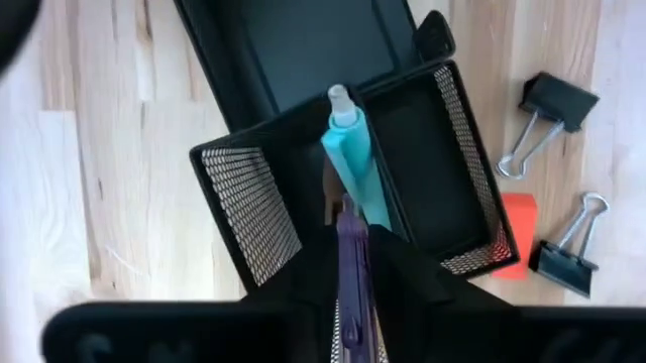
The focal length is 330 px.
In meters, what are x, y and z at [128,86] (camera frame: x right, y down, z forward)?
(-0.121, -0.061, 0.200)

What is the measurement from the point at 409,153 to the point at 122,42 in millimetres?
185

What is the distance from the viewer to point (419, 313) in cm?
6.3

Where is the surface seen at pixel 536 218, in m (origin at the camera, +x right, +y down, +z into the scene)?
(0.123, 0.020, 0.188)

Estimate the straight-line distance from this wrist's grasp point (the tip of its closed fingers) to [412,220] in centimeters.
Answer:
9.1

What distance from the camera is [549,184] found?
0.608ft

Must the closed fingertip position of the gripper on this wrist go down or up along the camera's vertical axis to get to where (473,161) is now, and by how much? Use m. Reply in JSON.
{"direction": "up", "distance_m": 0.031}

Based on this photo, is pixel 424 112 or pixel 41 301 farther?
pixel 41 301

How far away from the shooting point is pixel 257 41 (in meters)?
0.187

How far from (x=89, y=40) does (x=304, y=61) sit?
5.28 inches

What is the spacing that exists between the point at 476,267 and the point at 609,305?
10.5 centimetres

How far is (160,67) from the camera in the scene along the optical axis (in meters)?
0.196

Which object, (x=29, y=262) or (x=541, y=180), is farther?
(x=29, y=262)

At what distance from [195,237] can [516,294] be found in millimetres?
202

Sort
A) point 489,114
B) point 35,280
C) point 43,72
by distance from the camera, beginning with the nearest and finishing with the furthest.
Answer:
point 489,114
point 43,72
point 35,280

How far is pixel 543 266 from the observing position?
18.3cm

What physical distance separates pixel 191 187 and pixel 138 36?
3.76 inches

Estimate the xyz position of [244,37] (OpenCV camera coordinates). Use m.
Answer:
(-0.047, -0.085, 0.187)

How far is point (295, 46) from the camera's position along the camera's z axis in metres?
0.187

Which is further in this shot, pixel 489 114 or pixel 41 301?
pixel 41 301

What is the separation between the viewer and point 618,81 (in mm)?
175

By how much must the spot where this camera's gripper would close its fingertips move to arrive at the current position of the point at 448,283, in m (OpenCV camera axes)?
(0.015, 0.001, -0.043)

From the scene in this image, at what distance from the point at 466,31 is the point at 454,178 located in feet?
0.268

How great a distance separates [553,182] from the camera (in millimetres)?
185

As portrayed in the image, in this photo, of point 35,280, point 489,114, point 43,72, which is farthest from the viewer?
point 35,280

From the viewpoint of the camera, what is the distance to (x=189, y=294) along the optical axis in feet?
0.705

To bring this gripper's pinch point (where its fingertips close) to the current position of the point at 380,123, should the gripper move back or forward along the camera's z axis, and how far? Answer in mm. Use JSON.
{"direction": "forward", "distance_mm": 78}
